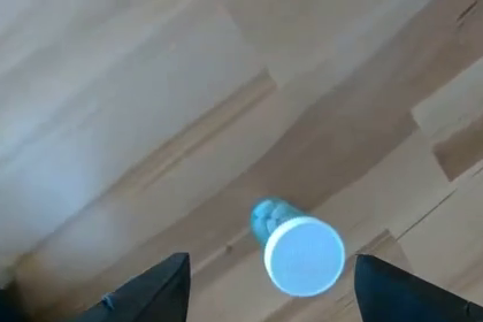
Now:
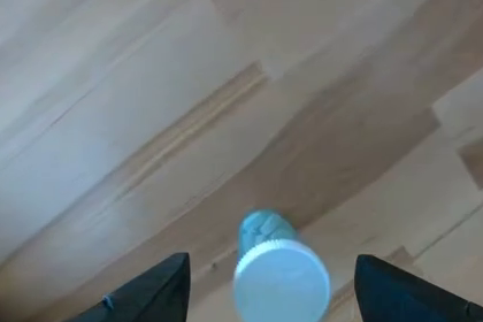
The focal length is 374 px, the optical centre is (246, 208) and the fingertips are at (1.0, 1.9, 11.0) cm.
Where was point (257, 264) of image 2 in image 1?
[287, 237]
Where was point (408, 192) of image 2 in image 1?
[392, 183]
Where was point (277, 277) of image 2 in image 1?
[302, 247]
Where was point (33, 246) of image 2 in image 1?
[60, 235]
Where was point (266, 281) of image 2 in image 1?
[293, 250]
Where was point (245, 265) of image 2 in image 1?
[276, 238]
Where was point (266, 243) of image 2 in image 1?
[290, 220]
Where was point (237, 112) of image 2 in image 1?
[248, 114]
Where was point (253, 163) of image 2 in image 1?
[263, 158]
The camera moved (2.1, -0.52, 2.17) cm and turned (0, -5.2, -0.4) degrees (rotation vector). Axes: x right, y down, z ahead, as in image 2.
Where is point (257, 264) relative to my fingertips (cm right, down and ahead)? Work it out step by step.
In image 1: (287, 237)
Lens distortion: small
With the camera's turn undone = (287, 237) rotated by (0, 5.2, 0.4) degrees = (322, 238)
Disparity in x = 322 - 257 = 65 px
Pixels from centre = 322 - 246 = 76 px
Depth = (focal length × move right - pixels from centre × move ahead) / disparity = (374 × 2.1 - 76 × 2.17) / 65 = (785.4 - 164.92) / 65 = 620.48 / 65 = 9.5 cm
Right of the camera = (x - centre x) × depth / focal length = (257 - 246) × 9.5 / 374 = 0.3 cm
Down from the camera = (y - centre y) × depth / focal length = (264 - 208) × 9.5 / 374 = 1.4 cm
From the fingertips = (right, down, depth) - fingertips = (0.3, 1.4, 9.5) - (1.0, 1.9, 11.0) = (-0.7, -0.5, -1.5) cm
Is that point where the fingertips would close? yes
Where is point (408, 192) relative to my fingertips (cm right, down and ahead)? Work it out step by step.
In image 1: (392, 183)
Lens distortion: small
With the camera's turn undone = (392, 183) rotated by (0, 5.2, 0.4) degrees = (433, 183)
Disparity in x = 433 - 408 = 25 px
Pixels from centre = 433 - 246 = 187 px
Depth = (focal length × move right - pixels from centre × move ahead) / disparity = (374 × 2.1 - 187 × 2.17) / 25 = (785.4 - 405.79) / 25 = 379.61 / 25 = 15.2 cm
Right of the camera = (x - centre x) × depth / focal length = (408 - 246) × 15.2 / 374 = 6.6 cm
Down from the camera = (y - centre y) × depth / focal length = (192 - 208) × 15.2 / 374 = -0.7 cm
From the fingertips = (right, down, depth) - fingertips = (6.6, -0.7, 15.2) - (1.0, 1.9, 11.0) = (5.6, -2.6, 4.2) cm
Is that point where the fingertips would close? no
